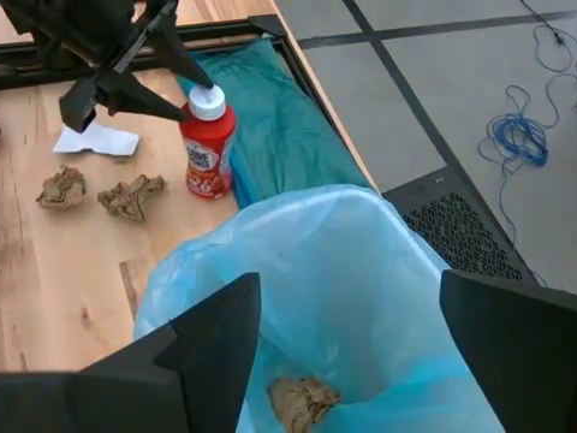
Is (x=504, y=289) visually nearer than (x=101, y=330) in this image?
Yes

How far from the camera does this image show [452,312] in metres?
0.10

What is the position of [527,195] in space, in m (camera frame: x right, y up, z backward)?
(1.088, 0.096, -1.698)

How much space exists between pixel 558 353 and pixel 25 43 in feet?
2.61

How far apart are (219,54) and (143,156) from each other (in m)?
0.24

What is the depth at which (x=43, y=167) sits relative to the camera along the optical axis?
56.5cm

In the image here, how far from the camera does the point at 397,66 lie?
1.97 meters

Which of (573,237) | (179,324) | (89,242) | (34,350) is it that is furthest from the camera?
(573,237)

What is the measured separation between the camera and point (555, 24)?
7.902ft

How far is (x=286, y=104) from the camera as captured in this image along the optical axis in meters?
0.67

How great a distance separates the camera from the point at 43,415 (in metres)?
0.04

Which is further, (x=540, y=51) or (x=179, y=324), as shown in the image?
(x=540, y=51)

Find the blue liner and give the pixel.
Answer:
(323,254)

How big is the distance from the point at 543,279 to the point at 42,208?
66.87 inches

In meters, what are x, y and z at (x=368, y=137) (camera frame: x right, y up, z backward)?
(0.359, 0.352, -1.721)

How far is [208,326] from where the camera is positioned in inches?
2.96

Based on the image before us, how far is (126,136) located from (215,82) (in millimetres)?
178

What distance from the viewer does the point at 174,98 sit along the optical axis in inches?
25.90
